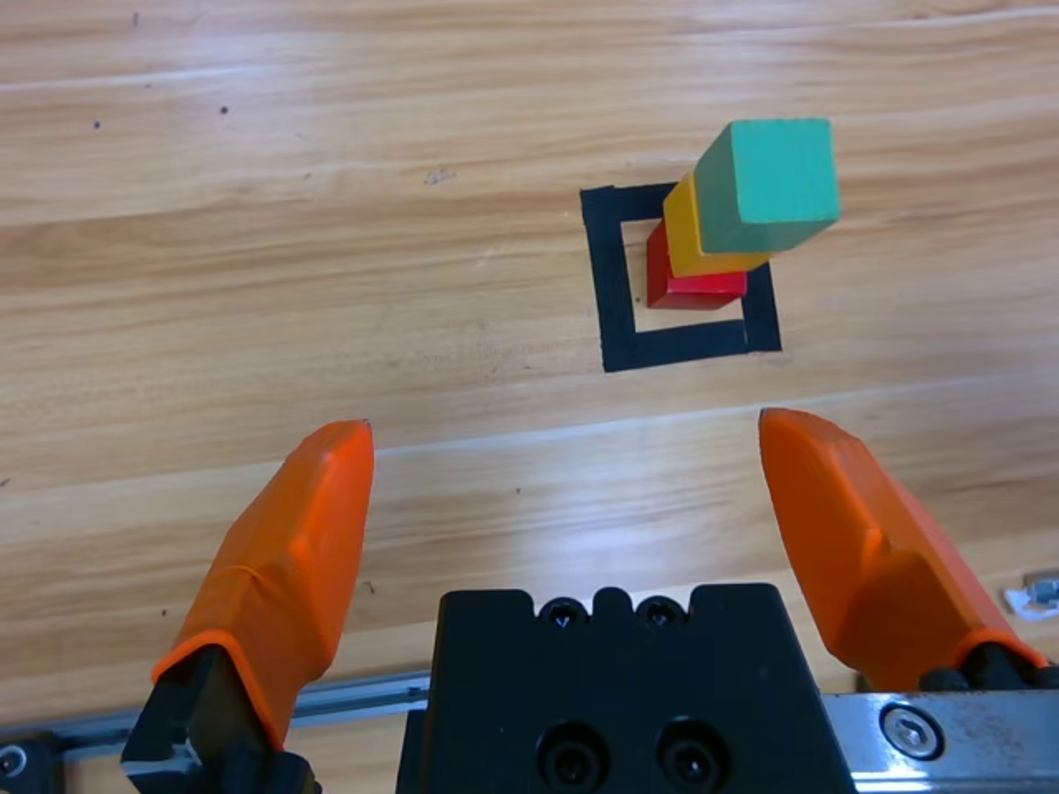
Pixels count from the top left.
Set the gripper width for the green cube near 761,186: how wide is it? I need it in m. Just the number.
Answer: 0.054
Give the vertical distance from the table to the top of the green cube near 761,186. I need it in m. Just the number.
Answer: 0.120
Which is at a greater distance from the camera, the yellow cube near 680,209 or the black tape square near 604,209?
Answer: black tape square
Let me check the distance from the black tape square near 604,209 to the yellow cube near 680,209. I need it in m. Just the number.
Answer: 0.072
